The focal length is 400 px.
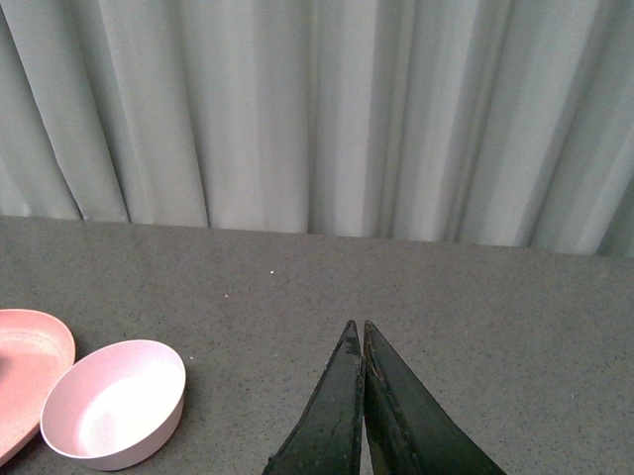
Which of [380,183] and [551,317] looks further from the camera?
[380,183]

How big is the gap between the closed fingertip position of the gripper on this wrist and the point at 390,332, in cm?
40.1

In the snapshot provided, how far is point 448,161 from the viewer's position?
0.600m

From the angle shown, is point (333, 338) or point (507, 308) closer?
point (333, 338)

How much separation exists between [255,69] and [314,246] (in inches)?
10.87

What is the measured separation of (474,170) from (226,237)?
42.4 cm

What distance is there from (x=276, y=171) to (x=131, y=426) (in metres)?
0.391

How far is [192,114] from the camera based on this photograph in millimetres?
596

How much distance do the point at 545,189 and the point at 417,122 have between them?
9.44 inches

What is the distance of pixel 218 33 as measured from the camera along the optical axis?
0.517 meters

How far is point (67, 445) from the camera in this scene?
1.117 ft

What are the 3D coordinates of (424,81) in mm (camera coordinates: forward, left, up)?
(562, -153, 230)

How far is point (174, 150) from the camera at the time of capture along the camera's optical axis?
1.975 feet

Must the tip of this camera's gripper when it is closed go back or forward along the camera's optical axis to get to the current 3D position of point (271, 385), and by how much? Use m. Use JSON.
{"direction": "forward", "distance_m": 0.316}

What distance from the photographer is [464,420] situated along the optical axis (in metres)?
0.384

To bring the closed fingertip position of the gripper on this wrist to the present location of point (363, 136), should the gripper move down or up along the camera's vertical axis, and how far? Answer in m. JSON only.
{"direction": "up", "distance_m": 0.180}

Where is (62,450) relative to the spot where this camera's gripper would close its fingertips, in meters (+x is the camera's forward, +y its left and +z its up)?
(0.227, 0.221, -0.152)

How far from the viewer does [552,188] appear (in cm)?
65.0

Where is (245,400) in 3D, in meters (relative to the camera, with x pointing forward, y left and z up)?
(0.402, 0.074, -0.162)

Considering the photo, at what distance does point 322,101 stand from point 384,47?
0.114m

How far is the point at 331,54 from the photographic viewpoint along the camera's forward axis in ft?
1.774

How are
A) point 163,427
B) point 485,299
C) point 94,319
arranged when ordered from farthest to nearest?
point 485,299 > point 94,319 > point 163,427

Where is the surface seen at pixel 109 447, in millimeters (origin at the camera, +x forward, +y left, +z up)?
(356, 190, -188)

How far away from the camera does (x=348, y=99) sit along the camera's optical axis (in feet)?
1.840

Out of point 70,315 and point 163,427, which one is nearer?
point 163,427

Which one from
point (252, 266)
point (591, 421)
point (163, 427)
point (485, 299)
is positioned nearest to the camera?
point (163, 427)

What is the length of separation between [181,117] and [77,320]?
0.313m
